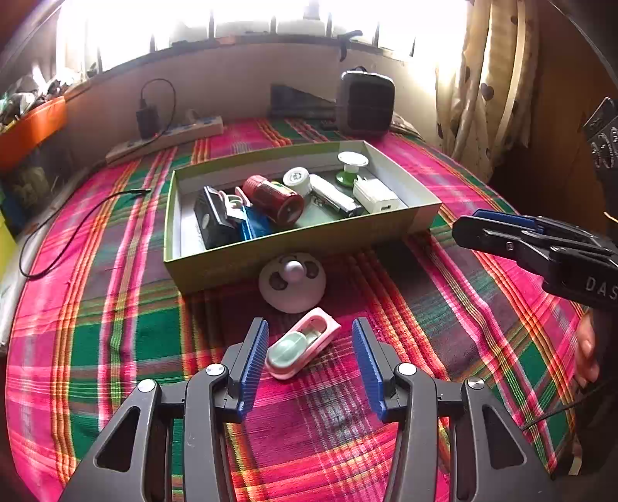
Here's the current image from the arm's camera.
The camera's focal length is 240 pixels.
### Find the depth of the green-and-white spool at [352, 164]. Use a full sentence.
In camera coordinates, the green-and-white spool at [352, 164] has a depth of 239 mm.

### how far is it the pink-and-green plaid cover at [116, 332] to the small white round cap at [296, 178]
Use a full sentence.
Measured point to point, the pink-and-green plaid cover at [116, 332] and the small white round cap at [296, 178] are 213 mm apart.

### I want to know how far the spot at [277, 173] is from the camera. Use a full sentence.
From where the picture was taken, the spot at [277, 173] is about 269 mm away.

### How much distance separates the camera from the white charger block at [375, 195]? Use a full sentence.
The image puts the white charger block at [375, 195] at a depth of 220 mm.

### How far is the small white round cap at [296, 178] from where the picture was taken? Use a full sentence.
The small white round cap at [296, 178] sits 227 mm from the camera.

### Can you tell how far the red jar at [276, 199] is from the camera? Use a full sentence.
Seen from the camera, the red jar at [276, 199] lies at a depth of 188 mm.

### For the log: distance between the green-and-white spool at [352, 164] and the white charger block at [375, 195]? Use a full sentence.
The 3D distance between the green-and-white spool at [352, 164] and the white charger block at [375, 195] comes to 48 mm.

